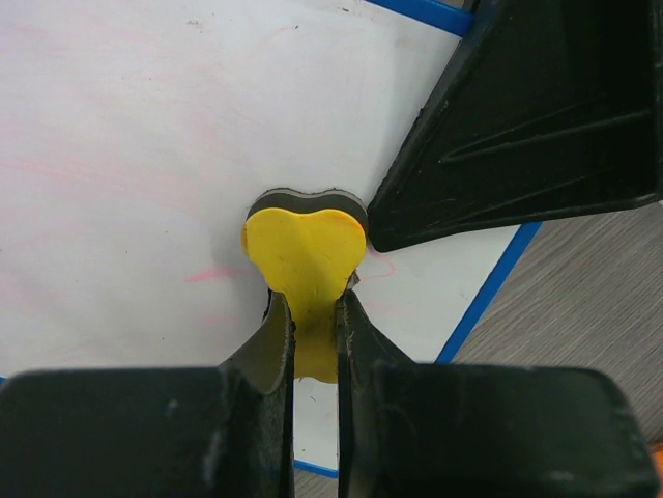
closer one? the yellow eraser @ (306, 249) / the surface at (530, 452)
Out of the yellow eraser @ (306, 249) and the surface at (530, 452), closest to the camera is the surface at (530, 452).

How much distance separates the camera from the surface at (636, 360) in centimetres?
The depth of the surface at (636, 360) is 28 cm.

Tell me how far into the scene the surface at (649, 166) sits, measured from the camera. I need it in centimetres.
The distance between the lens and the surface at (649, 166) is 10 cm.

